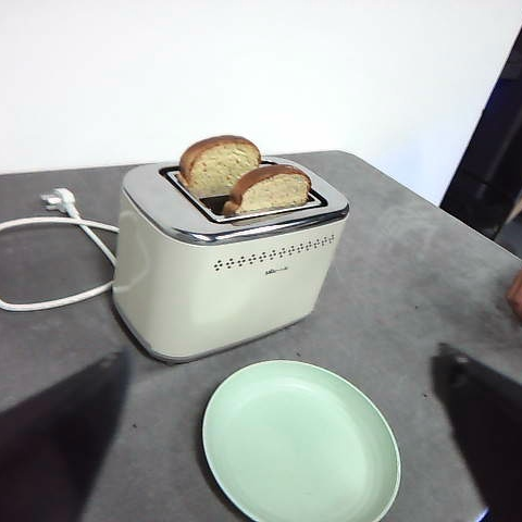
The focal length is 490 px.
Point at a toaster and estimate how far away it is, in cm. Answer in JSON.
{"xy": [223, 260], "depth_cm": 47.7}
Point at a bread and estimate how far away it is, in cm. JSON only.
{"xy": [220, 164], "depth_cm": 54.2}
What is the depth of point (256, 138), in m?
1.09
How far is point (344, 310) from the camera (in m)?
0.72
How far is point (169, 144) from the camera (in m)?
0.96
